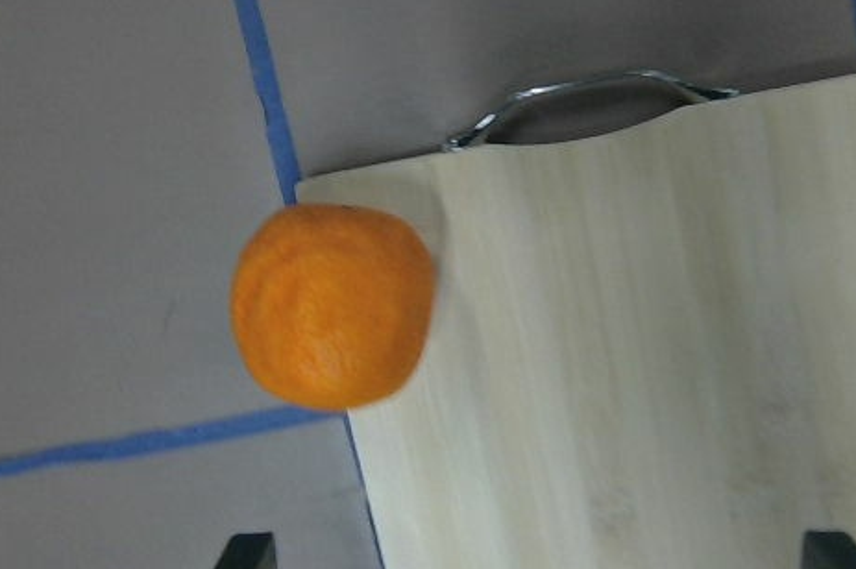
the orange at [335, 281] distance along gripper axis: 12.6cm
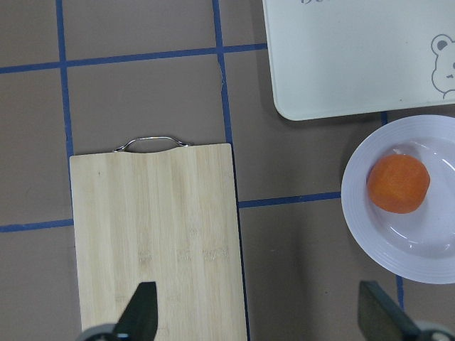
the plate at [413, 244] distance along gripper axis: 33.9cm
